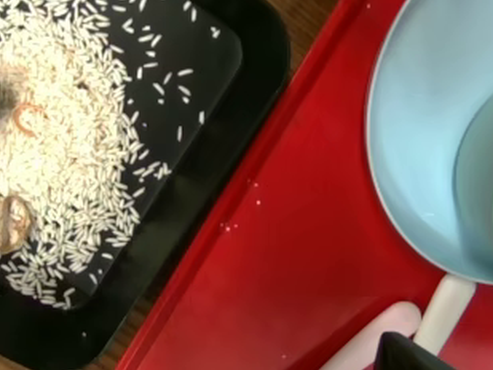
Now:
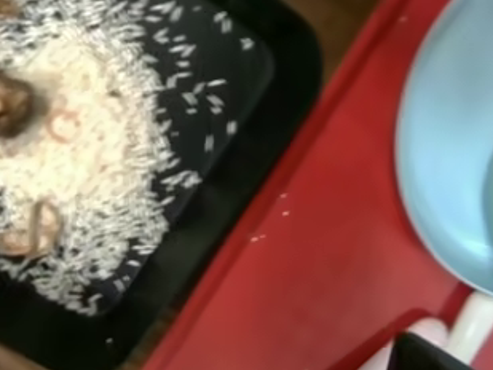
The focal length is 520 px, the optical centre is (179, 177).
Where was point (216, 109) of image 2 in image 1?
[185, 98]
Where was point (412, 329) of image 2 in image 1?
[388, 315]
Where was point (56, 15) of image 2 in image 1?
[21, 6]
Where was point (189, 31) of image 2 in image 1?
[155, 20]
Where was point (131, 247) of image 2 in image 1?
[104, 240]
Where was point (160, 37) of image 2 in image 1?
[127, 27]
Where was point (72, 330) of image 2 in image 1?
[47, 326]
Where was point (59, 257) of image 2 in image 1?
[32, 252]
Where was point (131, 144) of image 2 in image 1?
[101, 136]
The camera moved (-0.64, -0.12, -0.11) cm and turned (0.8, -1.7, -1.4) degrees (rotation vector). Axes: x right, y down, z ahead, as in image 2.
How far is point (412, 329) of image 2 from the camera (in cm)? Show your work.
Match in image 1: (388, 315)
Lens distortion: small
Corrected for the turn = (388, 315) rotated by (-0.8, 1.7, 1.4) degrees = (403, 330)
Disparity in x = 403 - 412 = -9 px, too small to triangulate
Depth by eye ≈ 28.1 cm
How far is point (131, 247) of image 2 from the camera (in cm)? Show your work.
Match in image 1: (104, 240)
Lens distortion: small
Corrected for the turn = (104, 240) rotated by (-0.8, 1.7, 1.4) degrees = (118, 245)
Disparity in x = 118 - 131 = -13 px
Pixels from centre = 118 - 179 = -61 px
Depth = (focal length * move right - pixels from centre * move ahead) / disparity = (520 * (-0.64) - (-61) * (-0.11)) / (-13) = (-332.8 - 6.71) / (-13) = -339.51 / (-13) = 26.1 cm
